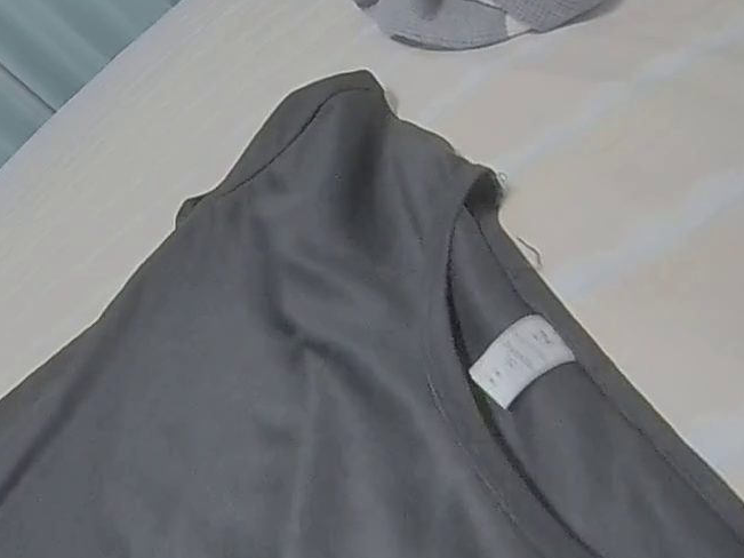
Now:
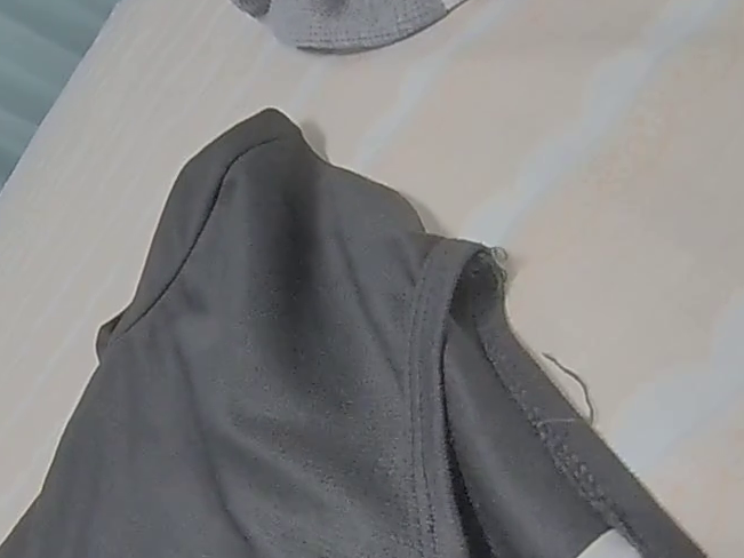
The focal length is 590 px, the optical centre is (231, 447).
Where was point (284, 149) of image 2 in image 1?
[369, 97]
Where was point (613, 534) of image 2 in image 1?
[539, 320]
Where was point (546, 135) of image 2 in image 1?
[551, 124]
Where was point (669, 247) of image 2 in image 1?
[607, 192]
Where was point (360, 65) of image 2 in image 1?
[436, 58]
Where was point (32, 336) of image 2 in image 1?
[92, 220]
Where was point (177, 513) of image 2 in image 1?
[231, 323]
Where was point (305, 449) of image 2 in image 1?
[347, 276]
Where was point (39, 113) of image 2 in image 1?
[115, 46]
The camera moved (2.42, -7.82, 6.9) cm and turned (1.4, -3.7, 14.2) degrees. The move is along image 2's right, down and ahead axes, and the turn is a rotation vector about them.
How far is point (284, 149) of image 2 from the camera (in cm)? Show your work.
Match in image 1: (369, 97)
Lens distortion: too large to triangulate
Depth ≈ 21.3 cm
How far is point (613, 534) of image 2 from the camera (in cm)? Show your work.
Match in image 1: (539, 320)
Lens distortion: too large to triangulate
Depth ≈ 10.2 cm
